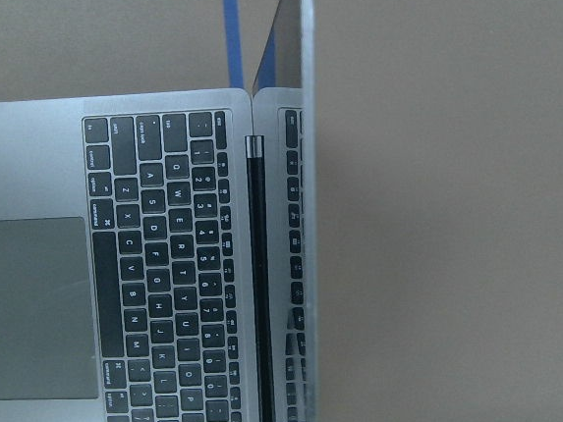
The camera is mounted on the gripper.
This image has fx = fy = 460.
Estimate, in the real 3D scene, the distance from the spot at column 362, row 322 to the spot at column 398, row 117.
15.7 cm.
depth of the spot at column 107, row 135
31.8 cm.
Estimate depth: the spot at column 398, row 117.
33.7 cm.
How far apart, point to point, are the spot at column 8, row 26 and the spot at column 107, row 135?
11.2 cm.
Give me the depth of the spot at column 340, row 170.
34.0 cm.
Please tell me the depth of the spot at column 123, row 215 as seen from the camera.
31.7 cm.
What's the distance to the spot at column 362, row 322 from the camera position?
35.1 cm.
